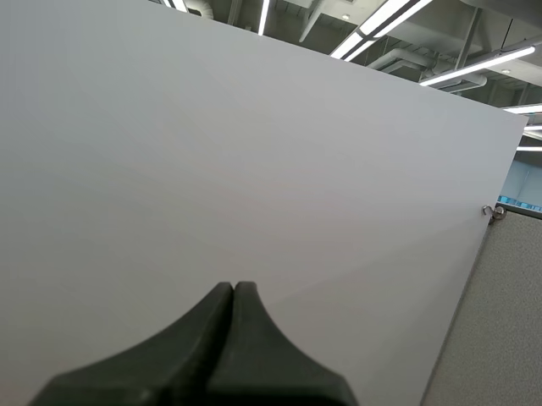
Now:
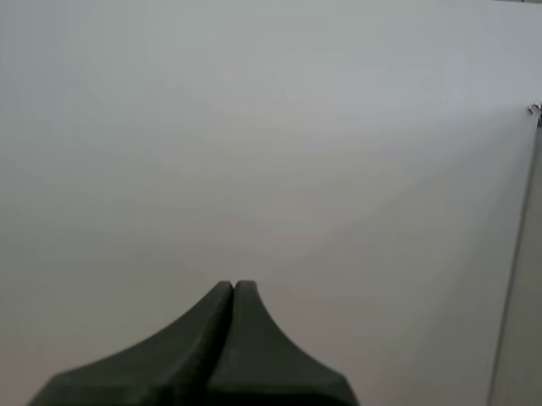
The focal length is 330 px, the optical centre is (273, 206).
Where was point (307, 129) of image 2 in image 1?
[267, 196]
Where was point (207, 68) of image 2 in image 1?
[166, 116]
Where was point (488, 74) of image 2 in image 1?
[454, 168]
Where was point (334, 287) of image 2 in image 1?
hidden
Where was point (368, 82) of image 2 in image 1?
[337, 158]
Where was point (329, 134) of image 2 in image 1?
[289, 205]
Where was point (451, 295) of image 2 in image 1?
[383, 368]
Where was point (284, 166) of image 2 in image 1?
[237, 229]
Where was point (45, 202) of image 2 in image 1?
out of view
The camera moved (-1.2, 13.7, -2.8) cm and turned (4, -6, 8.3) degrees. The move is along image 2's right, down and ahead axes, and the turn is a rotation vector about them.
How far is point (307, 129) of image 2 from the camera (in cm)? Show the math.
Match in image 1: (267, 196)
Lens distortion: small
Without the rotation = (267, 196) rotated by (-4, 6, -8.3) degrees = (302, 217)
Shift in y = 217 − 129 = 88 px
Pixels from centre = 217 − 206 = 11 px
Depth = (focal length × move down − pixels from centre × move ahead) / shift = (330 × 13.7 − 11 × (-2.8)) / 88 = (4521 − (-30.8)) / 88 = 4551.8 / 88 = 51.7 cm
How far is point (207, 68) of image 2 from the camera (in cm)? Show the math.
Match in image 1: (166, 116)
Lens distortion: small
Without the rotation = (166, 116) rotated by (-4, 6, -8.3) degrees = (195, 156)
Shift in y = 156 − 68 = 88 px
Pixels from centre = 156 − 206 = -50 px
Depth = (focal length × move down − pixels from centre × move ahead) / shift = (330 × 13.7 − (-50) × (-2.8)) / 88 = (4521 − 140) / 88 = 4381 / 88 = 49.8 cm
